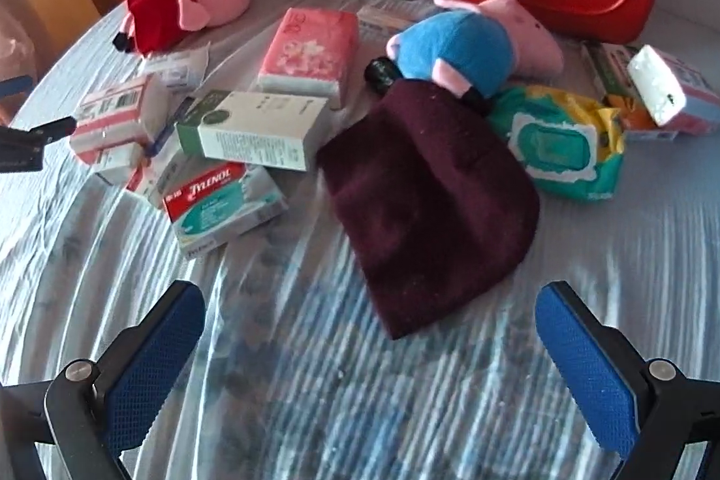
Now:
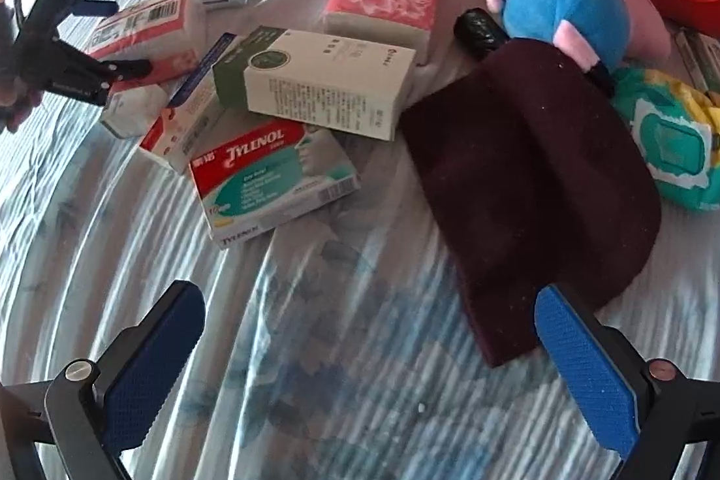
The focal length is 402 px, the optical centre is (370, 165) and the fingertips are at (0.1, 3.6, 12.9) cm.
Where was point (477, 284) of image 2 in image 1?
[374, 274]
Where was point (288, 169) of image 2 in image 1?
[233, 198]
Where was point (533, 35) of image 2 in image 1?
[417, 74]
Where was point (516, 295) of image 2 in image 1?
[408, 282]
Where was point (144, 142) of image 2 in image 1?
[129, 185]
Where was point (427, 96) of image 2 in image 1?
[340, 133]
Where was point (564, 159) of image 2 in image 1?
[443, 170]
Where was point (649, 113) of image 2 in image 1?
[528, 123]
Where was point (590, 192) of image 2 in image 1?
[467, 195]
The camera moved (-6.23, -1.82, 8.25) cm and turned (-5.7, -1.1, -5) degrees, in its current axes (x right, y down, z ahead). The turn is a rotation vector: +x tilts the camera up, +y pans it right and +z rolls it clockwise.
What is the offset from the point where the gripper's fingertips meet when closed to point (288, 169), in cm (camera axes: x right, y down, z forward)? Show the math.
Match in image 1: (233, 198)
Lens distortion: too large to triangulate
Estimated depth ≈ 26.8 cm
Right of the camera = (x - centre x) * depth / focal length = (288 - 370) * 26.8 / 402 = -5.5 cm
Down from the camera = (y - centre y) * depth / focal length = (169 - 165) * 26.8 / 402 = 0.3 cm
From the fingertips = (right, down, depth) - fingertips = (-5.5, 0.3, 26.8) - (0.1, 3.6, 12.9) = (-5.6, -3.3, 13.9) cm
Between the fingers? no
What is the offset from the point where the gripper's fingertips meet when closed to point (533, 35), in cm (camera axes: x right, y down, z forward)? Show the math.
Match in image 1: (417, 74)
Lens distortion: too large to triangulate
Estimated depth ≈ 27.1 cm
Right of the camera ≈ 12.1 cm
Down from the camera ≈ -9.7 cm
From the fingertips = (right, down, depth) - fingertips = (12.1, -9.7, 27.1) - (0.1, 3.6, 12.9) = (12.0, -13.3, 14.2) cm
Between the fingers? no
